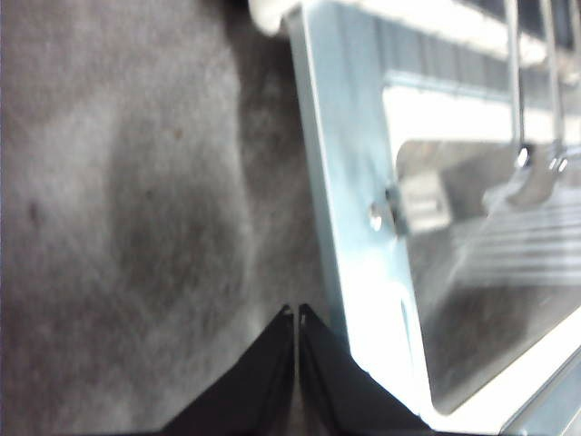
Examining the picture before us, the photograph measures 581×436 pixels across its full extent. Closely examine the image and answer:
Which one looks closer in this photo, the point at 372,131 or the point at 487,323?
the point at 372,131

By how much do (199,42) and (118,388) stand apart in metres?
0.11

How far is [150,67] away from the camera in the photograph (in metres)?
0.12

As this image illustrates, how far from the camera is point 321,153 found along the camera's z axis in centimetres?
11.3

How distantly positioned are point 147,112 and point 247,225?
0.05 meters

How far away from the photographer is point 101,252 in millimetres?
112

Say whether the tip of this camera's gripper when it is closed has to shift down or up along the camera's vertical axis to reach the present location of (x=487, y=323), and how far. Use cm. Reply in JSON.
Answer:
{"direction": "down", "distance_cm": 2.9}

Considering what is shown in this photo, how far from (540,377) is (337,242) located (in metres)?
0.15

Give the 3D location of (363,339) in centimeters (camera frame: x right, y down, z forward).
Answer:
(1.8, 3.2, 11.0)

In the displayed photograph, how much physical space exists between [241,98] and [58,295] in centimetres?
8.4

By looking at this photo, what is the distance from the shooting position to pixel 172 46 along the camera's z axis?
13.0 centimetres

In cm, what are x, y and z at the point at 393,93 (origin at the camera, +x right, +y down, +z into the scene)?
(4.0, -5.2, 17.3)

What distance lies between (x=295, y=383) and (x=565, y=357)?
18.3 cm

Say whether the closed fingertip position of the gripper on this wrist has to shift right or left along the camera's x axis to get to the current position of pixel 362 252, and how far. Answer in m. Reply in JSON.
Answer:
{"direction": "right", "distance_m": 0.018}

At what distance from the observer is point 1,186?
0.10 m

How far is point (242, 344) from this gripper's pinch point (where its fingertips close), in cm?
2.4

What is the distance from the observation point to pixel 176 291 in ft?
0.41

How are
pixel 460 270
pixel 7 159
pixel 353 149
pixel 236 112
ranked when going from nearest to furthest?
1. pixel 7 159
2. pixel 353 149
3. pixel 236 112
4. pixel 460 270

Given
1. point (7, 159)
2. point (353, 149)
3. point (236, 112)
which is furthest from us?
point (236, 112)

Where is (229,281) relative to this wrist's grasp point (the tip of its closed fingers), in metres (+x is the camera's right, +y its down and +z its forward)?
(-0.022, -0.006, 0.003)

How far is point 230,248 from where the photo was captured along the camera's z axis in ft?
0.45

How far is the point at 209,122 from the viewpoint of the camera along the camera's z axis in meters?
0.14

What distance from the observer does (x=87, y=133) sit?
11.2 cm

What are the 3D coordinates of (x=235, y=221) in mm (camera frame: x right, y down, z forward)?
(-21, 1, 139)

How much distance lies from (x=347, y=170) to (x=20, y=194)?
0.08m

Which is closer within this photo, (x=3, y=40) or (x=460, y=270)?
(x=3, y=40)

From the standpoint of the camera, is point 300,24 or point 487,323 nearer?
point 300,24
